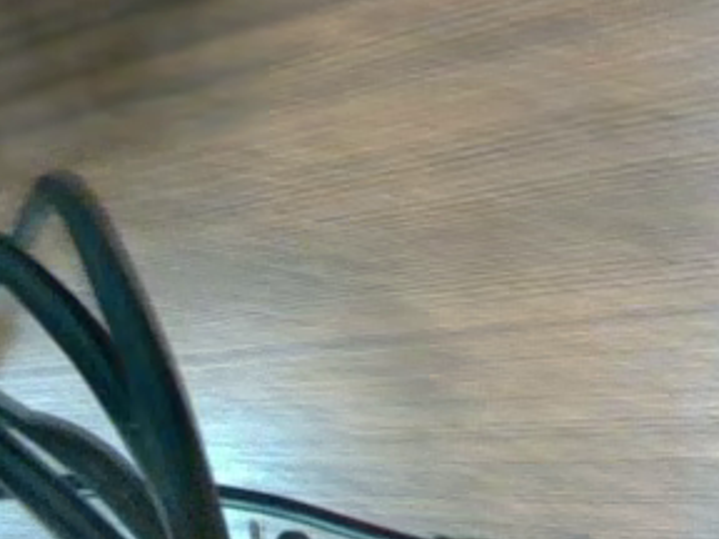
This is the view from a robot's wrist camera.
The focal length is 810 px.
> How far back from the lens is point (x=685, y=278)? Reply in plain English.
That's 16.5 cm.
> Distance from camera to point (x=630, y=180): does it exceed 7 cm? Return a boolean.
true
> How far from the camera would you say point (x=617, y=345) is? Reply in plain English.
Approximately 17.4 cm.
> What's the depth to point (x=605, y=268)? Reply in plain English.
Looks like 16.9 cm.
> Can you tell how far point (x=410, y=338) is from the camera? Reply in plain English.
Maybe 18.7 cm.
> Using depth, how far is point (x=630, y=180) from point (x=605, y=268)? Reply in plain English.
Best guess: 1.8 cm.
